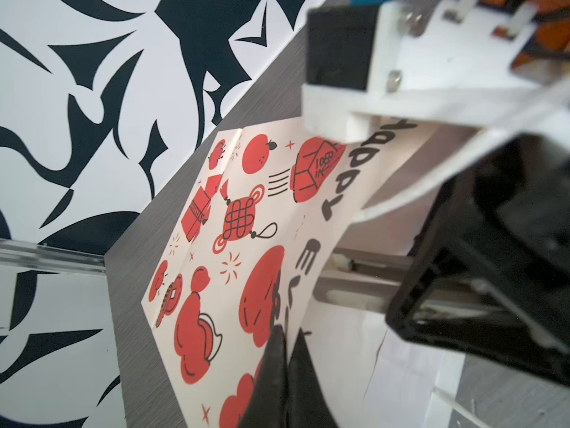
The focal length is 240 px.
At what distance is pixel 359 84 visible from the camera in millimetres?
91

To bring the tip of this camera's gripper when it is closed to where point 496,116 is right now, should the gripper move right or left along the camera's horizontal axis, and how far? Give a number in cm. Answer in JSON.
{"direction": "right", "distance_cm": 6.3}

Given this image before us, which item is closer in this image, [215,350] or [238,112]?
[215,350]

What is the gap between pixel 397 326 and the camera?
131 mm

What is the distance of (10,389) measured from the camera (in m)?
0.358

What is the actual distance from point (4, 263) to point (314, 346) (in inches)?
23.26

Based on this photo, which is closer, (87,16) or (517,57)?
(517,57)

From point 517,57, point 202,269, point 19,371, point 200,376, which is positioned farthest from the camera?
point 19,371

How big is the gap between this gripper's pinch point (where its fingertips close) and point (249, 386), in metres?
0.059

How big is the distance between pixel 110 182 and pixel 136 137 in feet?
0.356

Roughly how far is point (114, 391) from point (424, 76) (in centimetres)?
62.9

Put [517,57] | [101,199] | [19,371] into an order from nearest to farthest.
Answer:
1. [517,57]
2. [19,371]
3. [101,199]

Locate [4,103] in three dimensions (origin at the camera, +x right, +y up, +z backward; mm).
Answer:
(-403, 147, -335)

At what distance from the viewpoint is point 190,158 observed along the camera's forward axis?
1.621ft

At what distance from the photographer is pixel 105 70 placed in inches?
14.53

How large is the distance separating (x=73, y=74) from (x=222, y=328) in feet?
1.418

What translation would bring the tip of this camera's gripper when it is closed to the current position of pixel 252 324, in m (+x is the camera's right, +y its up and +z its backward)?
(-0.019, -0.017, -0.055)

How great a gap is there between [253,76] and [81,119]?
12.58 inches

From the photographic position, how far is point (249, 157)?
22.4 cm

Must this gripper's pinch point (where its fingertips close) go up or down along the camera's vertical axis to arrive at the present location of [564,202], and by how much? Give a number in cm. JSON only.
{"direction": "up", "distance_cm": 4.9}

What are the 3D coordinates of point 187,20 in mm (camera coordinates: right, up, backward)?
(-162, 300, -382)

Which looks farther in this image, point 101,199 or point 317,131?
point 101,199

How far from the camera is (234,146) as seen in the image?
289mm

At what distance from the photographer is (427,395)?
212 mm

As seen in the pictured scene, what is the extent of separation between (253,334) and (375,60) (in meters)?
0.145

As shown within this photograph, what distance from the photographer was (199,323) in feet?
0.599

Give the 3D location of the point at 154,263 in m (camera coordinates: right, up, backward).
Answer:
(-0.245, -0.085, -0.451)
